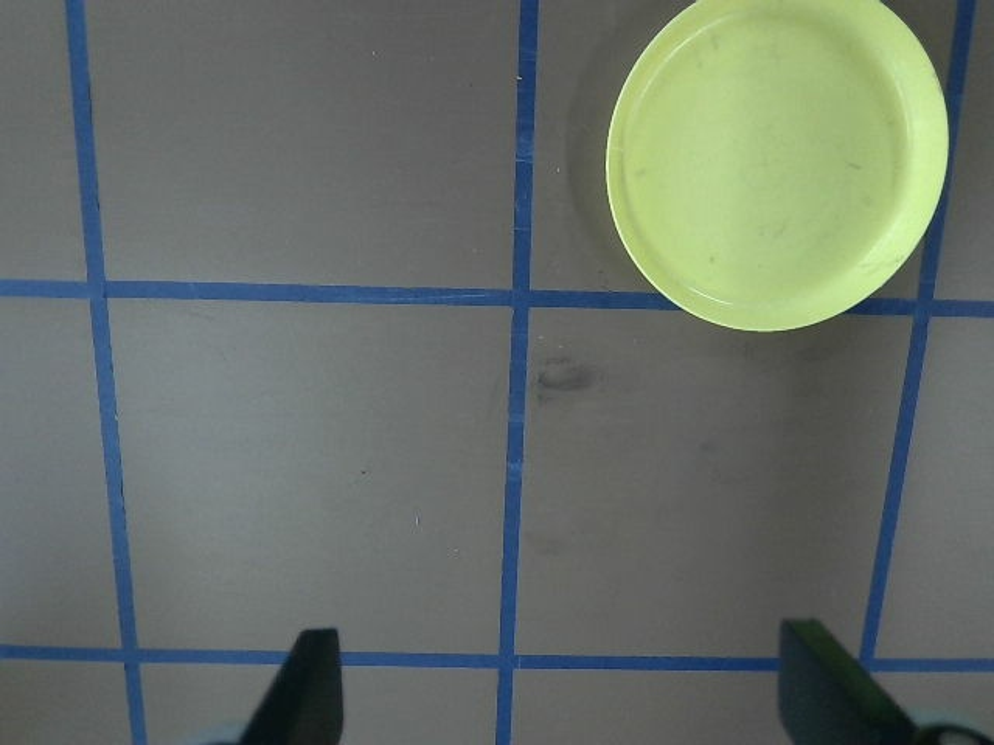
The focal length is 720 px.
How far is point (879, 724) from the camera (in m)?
0.109
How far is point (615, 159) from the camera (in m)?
0.395
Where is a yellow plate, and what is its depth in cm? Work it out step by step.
Pixel: (778, 140)
Opposite edges: (608, 165), (945, 165)
Apparent span = 945 - 608 = 337 px
Real span ~ 18.6 cm
Distance from the camera = focal length * real span / apparent span = 720 * 18.6 / 337 = 39.7 cm
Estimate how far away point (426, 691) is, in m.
0.479
